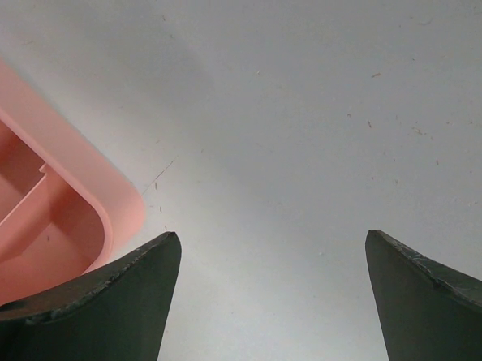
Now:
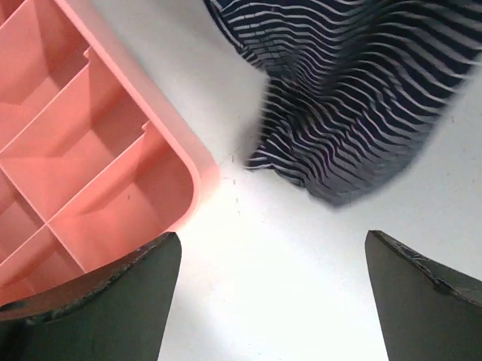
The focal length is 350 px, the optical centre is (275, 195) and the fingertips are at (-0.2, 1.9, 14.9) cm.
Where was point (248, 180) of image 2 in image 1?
[176, 206]
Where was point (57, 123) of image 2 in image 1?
out of view
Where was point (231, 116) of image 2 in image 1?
[149, 140]
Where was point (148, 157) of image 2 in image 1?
[60, 195]
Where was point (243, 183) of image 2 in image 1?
[169, 210]
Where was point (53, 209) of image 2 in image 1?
out of view
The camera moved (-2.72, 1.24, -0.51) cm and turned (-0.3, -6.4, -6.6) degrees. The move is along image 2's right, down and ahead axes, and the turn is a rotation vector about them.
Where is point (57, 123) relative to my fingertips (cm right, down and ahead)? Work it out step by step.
Match in image 1: out of view, so can't triangulate
Depth by eye ≈ 26.5 cm
Right of the camera ≈ -16.7 cm
Down from the camera ≈ -5.5 cm
From the fingertips = (right, down, depth) - fingertips = (-16.7, -5.5, 26.5) - (-0.2, 1.9, 14.9) = (-16.5, -7.4, 11.6) cm
If I closed now, would that point be between the fingertips? no
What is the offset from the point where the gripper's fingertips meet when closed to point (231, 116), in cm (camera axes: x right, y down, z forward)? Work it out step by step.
Match in image 1: (149, 140)
Lens distortion: small
Without the rotation = (149, 140) rotated by (0.3, 6.4, 6.6) degrees = (198, 128)
Shift in x = 198 - 231 = -33 px
Pixels from centre = 198 - 275 = -77 px
Depth = (focal length · move right - pixels from centre · move ahead) / shift = (350 · (-2.72) - (-77) · (-0.51)) / (-33) = (-952 - 39.27) / (-33) = -991.27 / (-33) = 30.0 cm
Right of the camera = (x - centre x) · depth / focal length = (231 - 275) · 30.0 / 350 = -3.8 cm
Down from the camera = (y - centre y) · depth / focal length = (116 - 195) · 30.0 / 350 = -6.8 cm
From the fingertips = (right, down, depth) - fingertips = (-3.8, -6.8, 30.0) - (-0.2, 1.9, 14.9) = (-3.6, -8.7, 15.1) cm
If I closed now, would that point be between the fingertips? no
